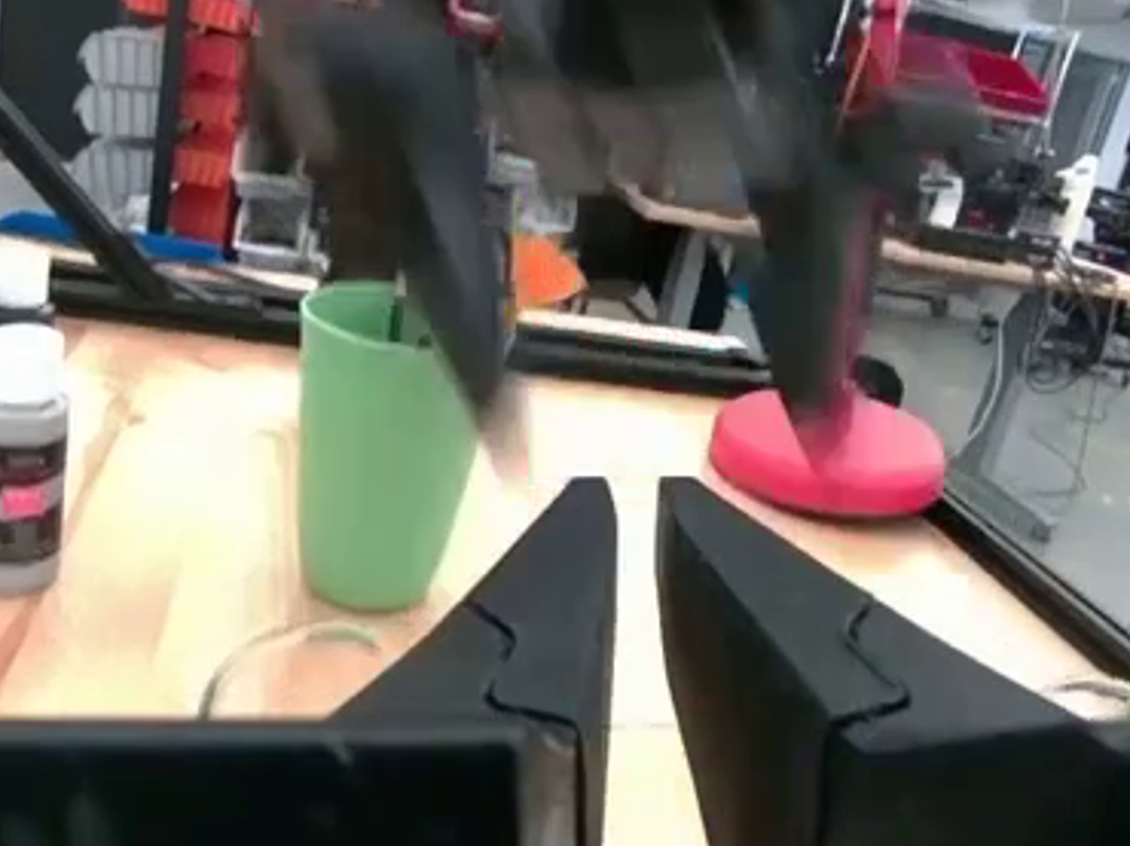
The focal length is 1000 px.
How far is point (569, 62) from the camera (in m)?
0.235
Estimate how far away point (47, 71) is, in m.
3.404
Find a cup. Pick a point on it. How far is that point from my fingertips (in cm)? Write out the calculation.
Where the fingertips would meet: at (628, 519), depth ≈ 10.9 cm
Cup: at (383, 413), depth ≈ 37.4 cm
Forward = object depth − fingertip depth = 37.4 − 10.9 = 26.5 cm
Right of the fingertips ≈ -6.6 cm
Down from the fingertips ≈ 0.5 cm
Total distance = √(forward² + right² + down²) = √(26.5² + (-6.6)² + 0.5²) = 27.3 cm
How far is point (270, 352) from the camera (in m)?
0.673
